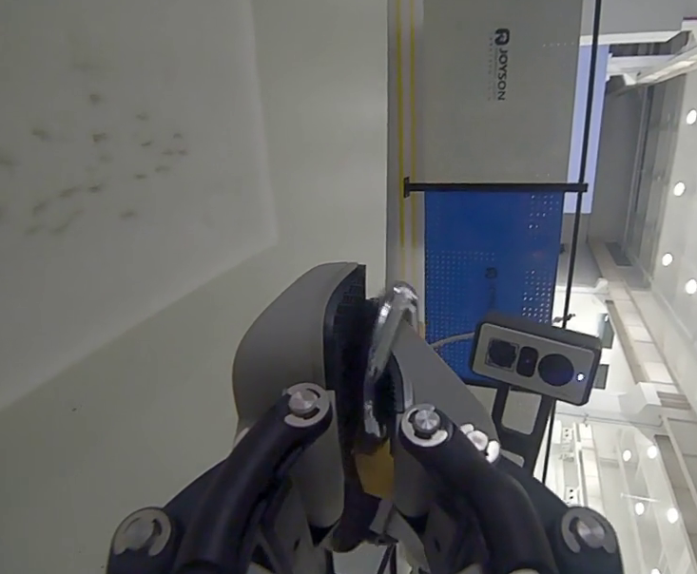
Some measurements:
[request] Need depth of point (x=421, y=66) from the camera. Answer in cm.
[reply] 265.6
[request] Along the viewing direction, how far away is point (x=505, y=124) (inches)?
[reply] 102.7
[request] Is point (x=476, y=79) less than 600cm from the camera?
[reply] yep
